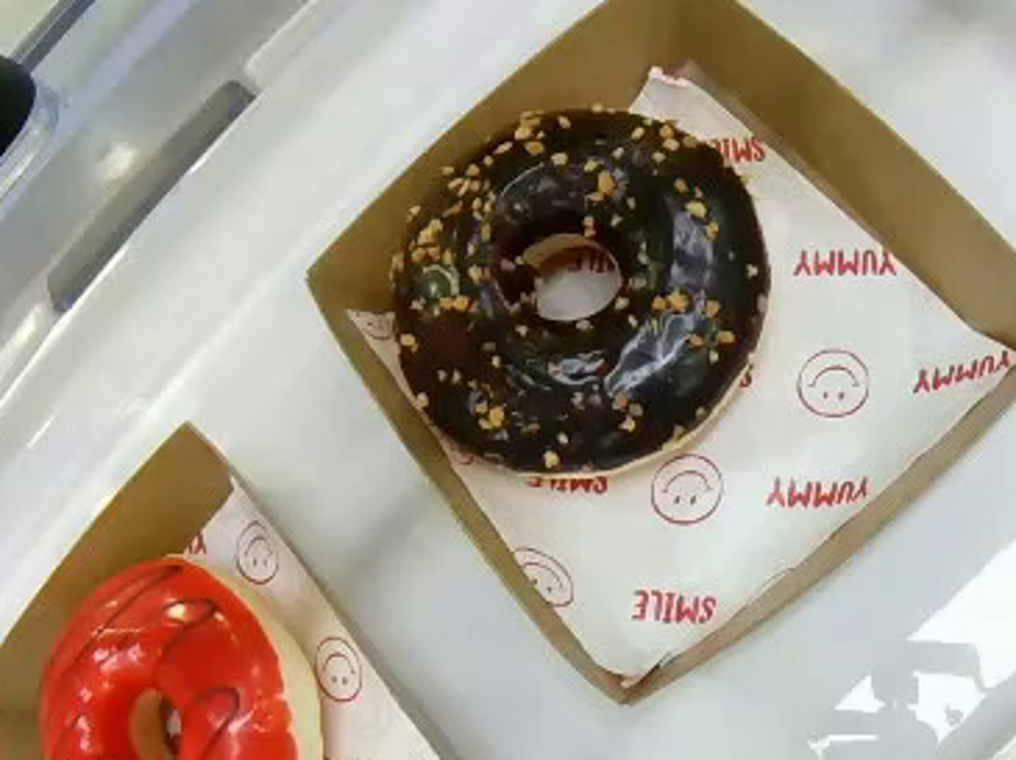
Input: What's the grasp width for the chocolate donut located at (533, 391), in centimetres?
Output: Just about 8.8cm.
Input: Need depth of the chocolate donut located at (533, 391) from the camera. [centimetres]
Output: Roughly 22.4cm from the viewpoint.
